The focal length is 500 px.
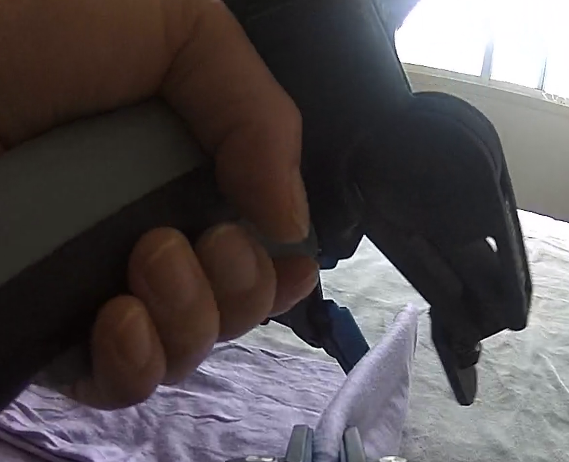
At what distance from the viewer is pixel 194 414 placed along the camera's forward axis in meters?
0.222

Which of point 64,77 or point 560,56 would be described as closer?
point 64,77

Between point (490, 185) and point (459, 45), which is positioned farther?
point (459, 45)

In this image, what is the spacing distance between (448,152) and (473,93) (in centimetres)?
251.7

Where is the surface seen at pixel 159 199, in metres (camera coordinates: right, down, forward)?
(-0.027, -0.007, 0.105)

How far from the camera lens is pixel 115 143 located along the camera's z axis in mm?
103

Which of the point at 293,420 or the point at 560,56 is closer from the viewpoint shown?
the point at 293,420

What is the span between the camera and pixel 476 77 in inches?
94.61

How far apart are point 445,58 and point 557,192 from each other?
94.0 cm

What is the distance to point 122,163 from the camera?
0.102 metres

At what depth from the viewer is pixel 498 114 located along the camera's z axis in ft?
7.666

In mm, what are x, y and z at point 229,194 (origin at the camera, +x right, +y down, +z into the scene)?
(-13, -8, 115)

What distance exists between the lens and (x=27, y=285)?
0.275 ft

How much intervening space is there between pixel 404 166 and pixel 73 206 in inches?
3.77

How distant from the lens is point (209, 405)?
23.1 cm

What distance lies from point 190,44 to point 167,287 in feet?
0.173

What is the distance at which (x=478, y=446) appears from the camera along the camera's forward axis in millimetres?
222
